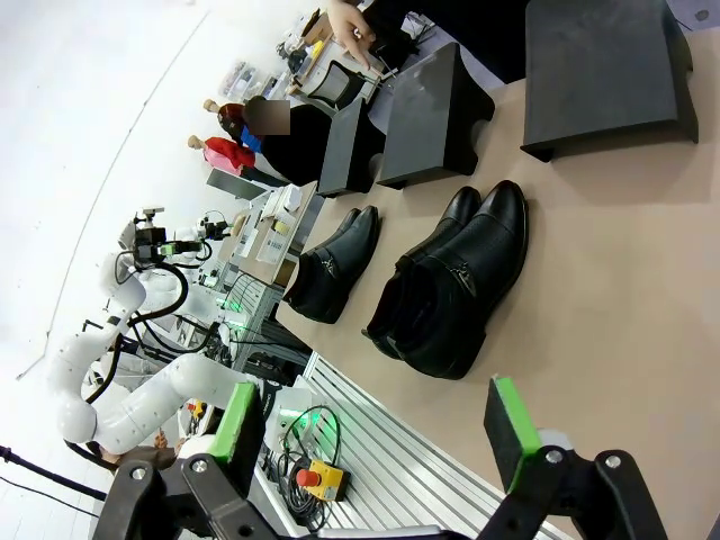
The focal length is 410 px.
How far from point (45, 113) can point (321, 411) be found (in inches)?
212.25

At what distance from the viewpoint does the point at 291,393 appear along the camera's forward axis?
1083 mm

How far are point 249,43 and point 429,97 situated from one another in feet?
17.518

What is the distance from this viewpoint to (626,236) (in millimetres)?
355

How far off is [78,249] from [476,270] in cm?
536.6

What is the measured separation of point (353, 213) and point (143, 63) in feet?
16.684

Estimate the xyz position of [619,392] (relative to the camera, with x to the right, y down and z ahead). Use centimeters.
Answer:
(23.1, 10.2, 30.4)

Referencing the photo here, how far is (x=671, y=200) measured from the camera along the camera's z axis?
0.315m

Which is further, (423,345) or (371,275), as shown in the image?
(371,275)

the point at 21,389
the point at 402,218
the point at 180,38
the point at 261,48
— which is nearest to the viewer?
the point at 402,218

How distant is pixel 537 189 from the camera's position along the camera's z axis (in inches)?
19.54

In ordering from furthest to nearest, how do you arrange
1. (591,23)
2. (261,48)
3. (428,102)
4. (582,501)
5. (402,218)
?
(261,48)
(402,218)
(428,102)
(591,23)
(582,501)

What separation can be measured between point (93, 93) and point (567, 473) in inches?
227.54

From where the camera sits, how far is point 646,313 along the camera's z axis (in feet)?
1.010

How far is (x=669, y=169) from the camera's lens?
32.4 cm

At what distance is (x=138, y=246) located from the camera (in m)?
0.907

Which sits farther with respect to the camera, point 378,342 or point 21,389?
point 21,389

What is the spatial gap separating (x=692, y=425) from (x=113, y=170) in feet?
18.220

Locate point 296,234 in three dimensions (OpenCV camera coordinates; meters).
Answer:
(-0.344, -0.232, 2.154)

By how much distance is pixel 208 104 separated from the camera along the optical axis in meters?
4.753

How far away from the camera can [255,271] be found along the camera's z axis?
7.758 feet

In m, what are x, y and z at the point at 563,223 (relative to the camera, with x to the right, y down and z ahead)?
(0.239, -0.065, 0.439)

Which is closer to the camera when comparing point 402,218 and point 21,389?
point 402,218
